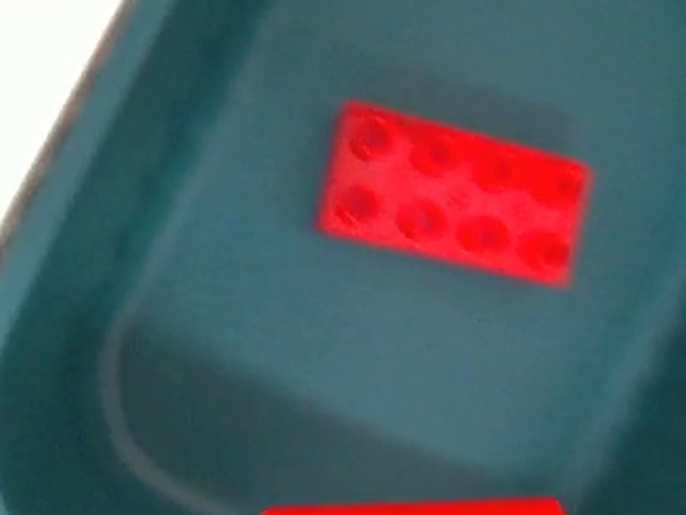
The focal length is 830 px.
The point at [670, 95] and the oblong red brick at [454, 195]: distance? (in millimetres)

79 mm

What's the range from the camera to the oblong red brick at [454, 195]? (in millimetres)

200 mm

For this image, determine the depth of the point at [664, 467]. (in millimetres)

206 mm

Along the viewing direction, how far away is the point at [638, 126]? (in millimetres)

228 mm

